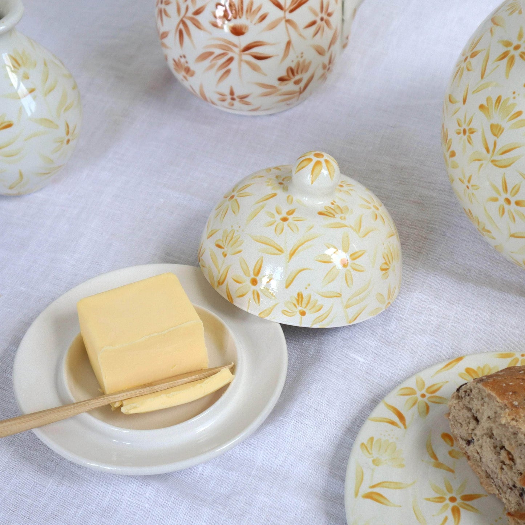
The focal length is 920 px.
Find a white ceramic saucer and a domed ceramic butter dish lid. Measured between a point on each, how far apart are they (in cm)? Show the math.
White ceramic saucer: pixel (155, 428), depth ≈ 49.4 cm
Domed ceramic butter dish lid: pixel (302, 245), depth ≈ 51.7 cm
Gap in the image plane ≈ 12.6 cm
Depth gap = 51.7 - 49.4 = 2.3 cm
Distance = √(gap in the image plane² + depth gap²) = √(12.6² + 2.3²) = 12.8 cm
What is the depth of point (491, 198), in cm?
51.1
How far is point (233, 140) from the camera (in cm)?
68.7
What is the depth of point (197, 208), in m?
0.638
